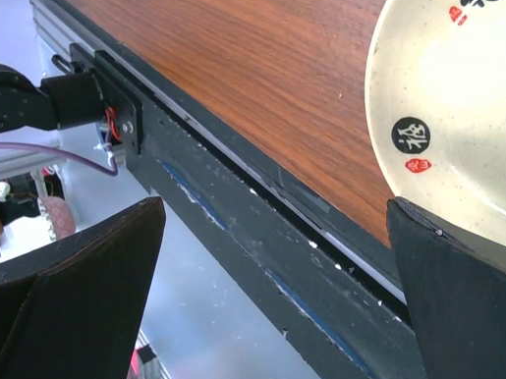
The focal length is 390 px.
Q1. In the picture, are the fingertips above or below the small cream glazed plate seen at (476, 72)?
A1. below

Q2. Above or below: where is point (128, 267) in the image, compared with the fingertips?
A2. below

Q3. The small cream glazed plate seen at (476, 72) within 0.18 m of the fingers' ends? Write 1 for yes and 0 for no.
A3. 1

